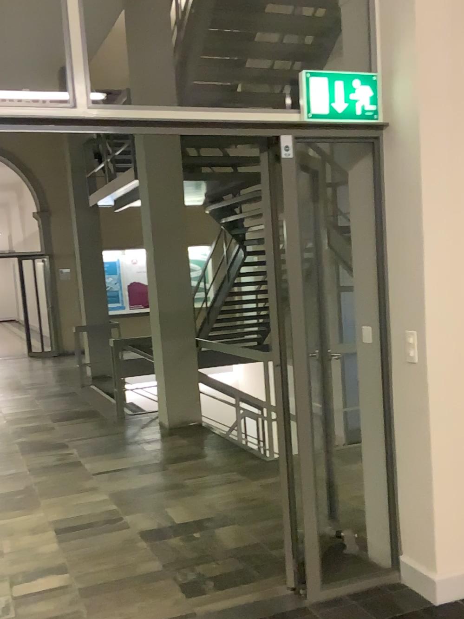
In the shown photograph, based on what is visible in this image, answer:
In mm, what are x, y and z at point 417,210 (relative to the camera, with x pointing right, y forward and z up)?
(797, 3174, 423)

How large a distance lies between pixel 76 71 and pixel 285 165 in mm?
927

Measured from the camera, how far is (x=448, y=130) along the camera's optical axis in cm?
317

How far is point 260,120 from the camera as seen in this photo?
3.20 meters

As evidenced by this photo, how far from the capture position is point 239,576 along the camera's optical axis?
3677 mm

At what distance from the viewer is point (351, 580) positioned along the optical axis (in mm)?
3506

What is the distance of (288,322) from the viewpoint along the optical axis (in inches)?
132

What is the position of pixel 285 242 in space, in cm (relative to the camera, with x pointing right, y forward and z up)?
(24, 329, 30)

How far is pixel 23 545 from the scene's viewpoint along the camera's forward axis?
4330 millimetres

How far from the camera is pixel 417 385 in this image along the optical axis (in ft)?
10.6

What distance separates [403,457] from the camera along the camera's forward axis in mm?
3386

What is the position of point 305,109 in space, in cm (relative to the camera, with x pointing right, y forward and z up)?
(32, 325, 86)

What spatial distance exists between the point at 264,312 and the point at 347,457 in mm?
1165

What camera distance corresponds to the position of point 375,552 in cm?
361
